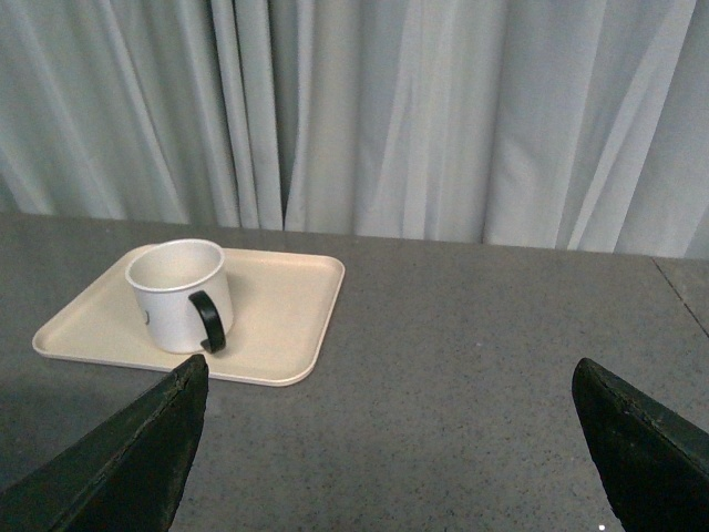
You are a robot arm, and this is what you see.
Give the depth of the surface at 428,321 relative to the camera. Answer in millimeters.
It's 479 millimeters away.
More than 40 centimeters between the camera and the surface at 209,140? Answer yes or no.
Yes.
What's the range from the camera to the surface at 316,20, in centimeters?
50.3 centimeters, roughly.
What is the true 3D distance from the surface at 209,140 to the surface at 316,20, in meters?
They're about 0.212 meters apart.
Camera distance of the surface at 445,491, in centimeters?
Somewhere near 31.8 centimeters.
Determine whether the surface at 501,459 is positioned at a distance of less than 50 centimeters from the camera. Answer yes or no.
Yes.
